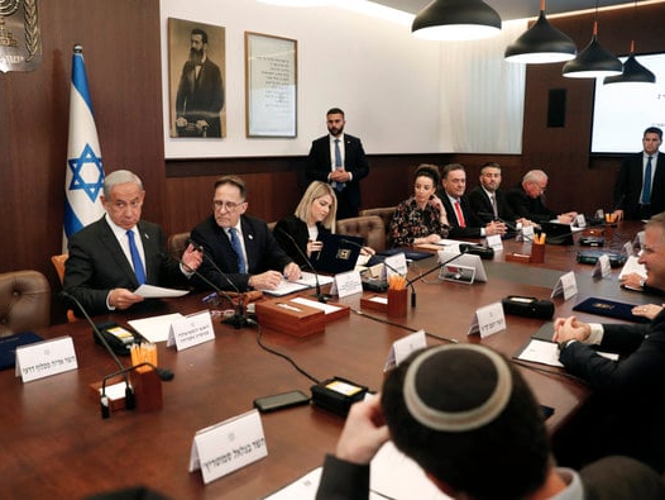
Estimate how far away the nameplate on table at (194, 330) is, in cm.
191.8
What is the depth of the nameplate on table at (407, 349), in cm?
165.5
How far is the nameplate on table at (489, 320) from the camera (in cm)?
204.9
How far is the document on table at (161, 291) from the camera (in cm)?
207.8
